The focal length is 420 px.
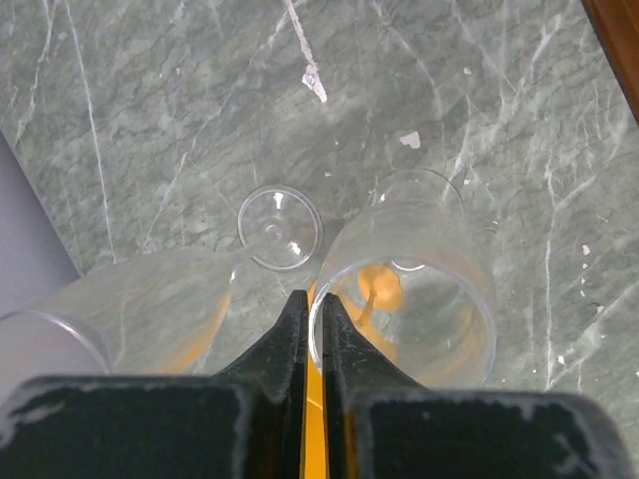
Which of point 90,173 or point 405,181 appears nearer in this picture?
point 405,181

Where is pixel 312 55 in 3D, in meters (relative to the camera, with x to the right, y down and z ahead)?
(-0.005, -0.125, 0.286)

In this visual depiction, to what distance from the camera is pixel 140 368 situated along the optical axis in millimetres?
143

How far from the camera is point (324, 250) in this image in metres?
0.321

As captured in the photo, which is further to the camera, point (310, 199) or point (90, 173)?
point (90, 173)

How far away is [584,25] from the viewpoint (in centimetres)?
24.1

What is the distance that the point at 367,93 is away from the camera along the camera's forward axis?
0.929 ft

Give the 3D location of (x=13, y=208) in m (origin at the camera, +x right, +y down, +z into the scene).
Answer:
(-0.290, -0.029, 0.396)

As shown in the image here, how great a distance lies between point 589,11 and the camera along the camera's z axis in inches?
9.31

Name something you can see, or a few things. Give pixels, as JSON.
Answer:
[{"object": "clear wine glass", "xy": [435, 240]}]

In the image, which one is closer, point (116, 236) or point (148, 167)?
point (148, 167)

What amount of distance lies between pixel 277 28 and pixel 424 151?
131 millimetres

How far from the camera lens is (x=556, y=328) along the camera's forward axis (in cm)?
29.1

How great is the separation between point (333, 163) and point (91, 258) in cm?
24.7

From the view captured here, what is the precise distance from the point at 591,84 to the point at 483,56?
0.213 feet

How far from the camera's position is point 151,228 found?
35.9 cm

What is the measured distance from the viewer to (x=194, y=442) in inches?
1.21
